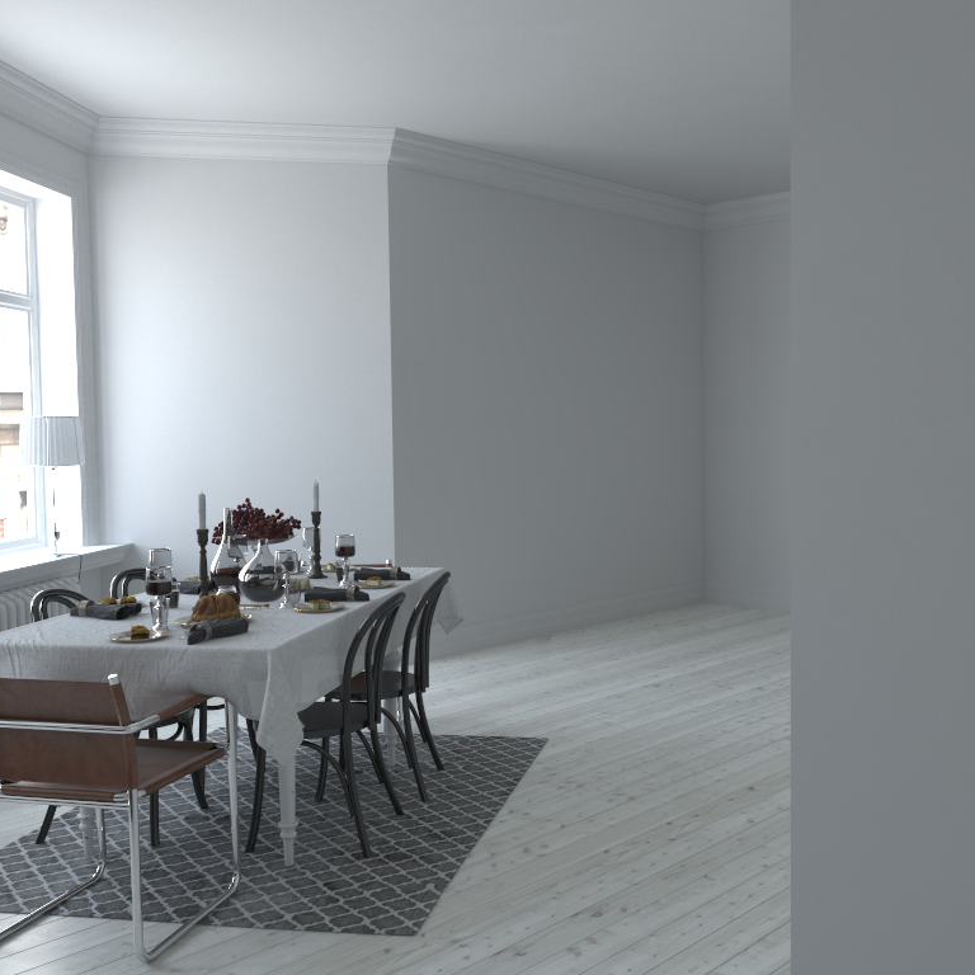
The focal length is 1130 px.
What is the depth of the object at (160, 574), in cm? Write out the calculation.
Edge pixels: (159, 547), (159, 596)
Physical size ~ 18.6 cm
Size in the image = 596 - 547 = 49 px
Depth = focal length * physical size / size in the image = 1130 * 18.6 / 49 = 428.9 cm
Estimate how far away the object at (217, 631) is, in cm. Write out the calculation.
Edge pixels: (187, 635), (248, 620)
Physical size ~ 20.2 cm
Size in the image = sqrt((248 - 187)**2 + (635 - 620)**2) = 63 px
Depth = focal length * physical size / size in the image = 1130 * 20.2 / 63 = 362.3 cm
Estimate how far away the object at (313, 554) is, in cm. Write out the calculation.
Edge pixels: (311, 526), (314, 578)
Physical size ~ 24.0 cm
Size in the image = sqrt((314 - 311)**2 + (578 - 526)**2) = 52 px
Depth = focal length * physical size / size in the image = 1130 * 24.0 / 52 = 521.5 cm
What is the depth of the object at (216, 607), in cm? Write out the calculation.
Edge pixels: (191, 611), (239, 606)
Physical size ~ 16.4 cm
Size in the image = sqrt((239 - 191)**2 + (611 - 606)**2) = 48 px
Depth = focal length * physical size / size in the image = 1130 * 16.4 / 48 = 386.1 cm
